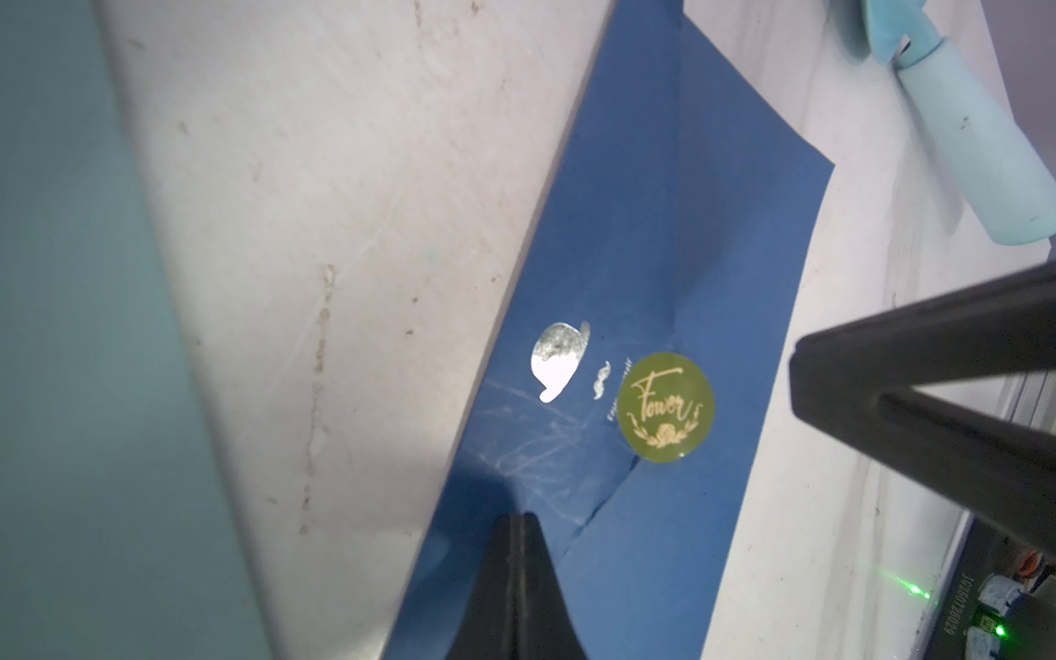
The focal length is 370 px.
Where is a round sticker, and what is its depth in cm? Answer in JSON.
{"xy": [665, 400], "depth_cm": 11.2}
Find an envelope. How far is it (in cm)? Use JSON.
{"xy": [672, 237], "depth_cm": 12.0}
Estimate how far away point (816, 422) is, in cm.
8.3
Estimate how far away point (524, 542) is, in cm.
8.1
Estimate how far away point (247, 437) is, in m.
0.076
